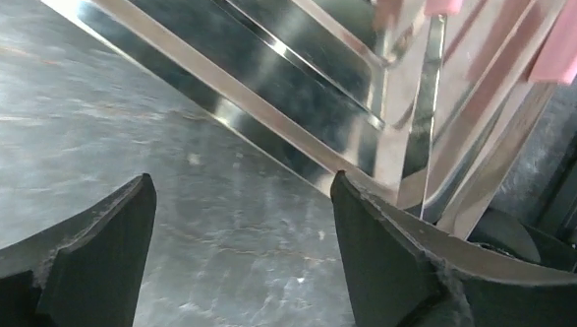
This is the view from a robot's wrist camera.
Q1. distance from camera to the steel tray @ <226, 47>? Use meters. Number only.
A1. 0.180

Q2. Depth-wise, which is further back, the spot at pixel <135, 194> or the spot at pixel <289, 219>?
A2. spot at pixel <289, 219>

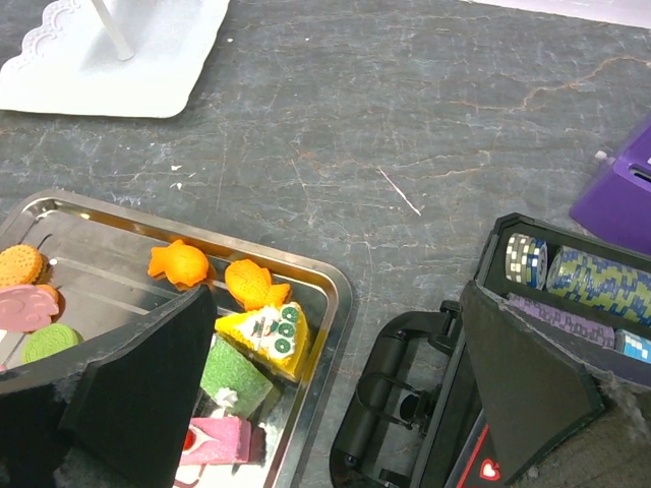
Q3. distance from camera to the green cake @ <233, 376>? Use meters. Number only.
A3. 0.304

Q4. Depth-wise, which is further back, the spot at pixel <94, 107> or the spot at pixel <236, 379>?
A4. spot at pixel <94, 107>

